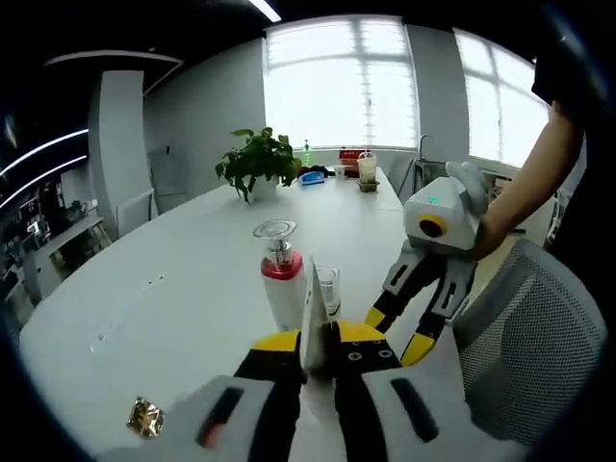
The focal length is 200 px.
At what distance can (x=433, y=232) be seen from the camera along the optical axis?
155 millimetres

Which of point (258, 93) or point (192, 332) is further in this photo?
point (258, 93)

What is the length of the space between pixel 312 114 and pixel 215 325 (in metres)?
2.37

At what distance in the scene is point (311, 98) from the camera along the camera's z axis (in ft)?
6.61

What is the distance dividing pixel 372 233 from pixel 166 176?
359.0 cm

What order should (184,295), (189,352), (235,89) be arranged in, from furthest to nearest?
1. (235,89)
2. (184,295)
3. (189,352)

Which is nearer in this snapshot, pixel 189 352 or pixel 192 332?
pixel 189 352

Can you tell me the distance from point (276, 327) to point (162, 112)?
3864 millimetres

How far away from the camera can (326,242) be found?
513mm

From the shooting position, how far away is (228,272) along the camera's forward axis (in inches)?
16.26

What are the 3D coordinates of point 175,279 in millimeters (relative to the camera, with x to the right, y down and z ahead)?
(-318, 114, 387)

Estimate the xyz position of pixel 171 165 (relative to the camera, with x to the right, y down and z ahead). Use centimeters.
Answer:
(-232.6, -108.4, 265.5)

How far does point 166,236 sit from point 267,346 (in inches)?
29.76

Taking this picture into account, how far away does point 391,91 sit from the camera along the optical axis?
177.8cm

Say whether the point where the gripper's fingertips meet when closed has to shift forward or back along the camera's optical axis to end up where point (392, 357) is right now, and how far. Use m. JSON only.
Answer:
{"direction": "back", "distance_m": 0.062}

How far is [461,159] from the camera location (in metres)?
1.81

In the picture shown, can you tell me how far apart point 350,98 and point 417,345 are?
7.924 feet

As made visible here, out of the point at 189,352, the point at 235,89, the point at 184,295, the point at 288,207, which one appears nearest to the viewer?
the point at 189,352

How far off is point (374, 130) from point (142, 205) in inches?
90.02

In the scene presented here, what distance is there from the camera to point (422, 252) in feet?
0.64

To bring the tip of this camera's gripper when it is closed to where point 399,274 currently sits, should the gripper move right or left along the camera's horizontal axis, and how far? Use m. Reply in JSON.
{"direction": "right", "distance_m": 0.095}

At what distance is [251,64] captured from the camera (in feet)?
6.14

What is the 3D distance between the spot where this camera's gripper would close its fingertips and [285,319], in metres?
0.12

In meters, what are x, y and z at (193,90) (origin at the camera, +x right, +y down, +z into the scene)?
(-1.757, -2.073, 2.101)

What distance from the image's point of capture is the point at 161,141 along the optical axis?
2.51 meters

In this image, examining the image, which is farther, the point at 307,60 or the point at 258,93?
the point at 258,93

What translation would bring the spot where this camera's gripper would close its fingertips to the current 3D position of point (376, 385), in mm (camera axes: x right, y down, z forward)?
(22, -4, -79)
